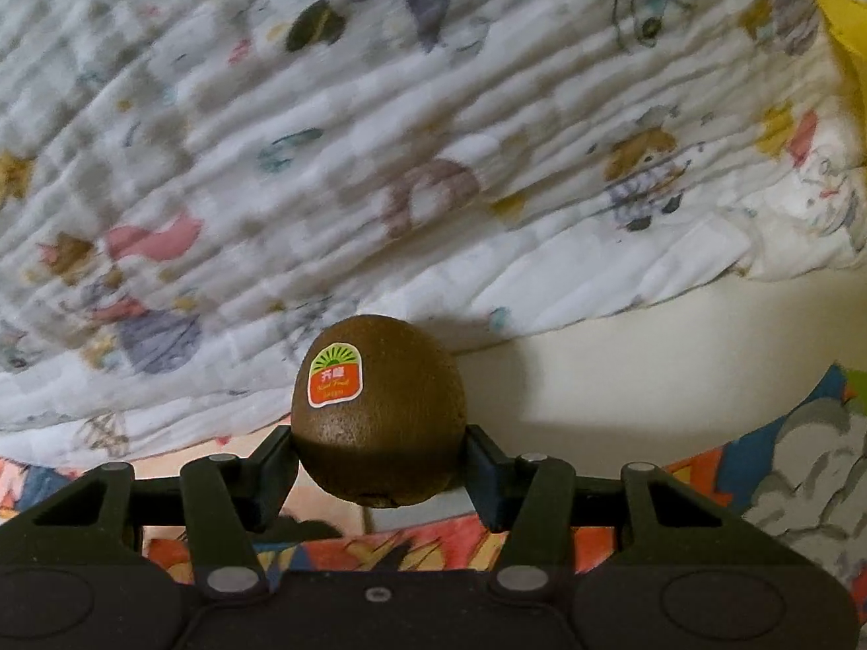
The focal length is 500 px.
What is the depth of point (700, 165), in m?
0.17
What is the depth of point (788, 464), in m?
0.10
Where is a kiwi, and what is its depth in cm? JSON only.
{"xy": [378, 394], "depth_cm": 12.9}
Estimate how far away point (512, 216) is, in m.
0.18
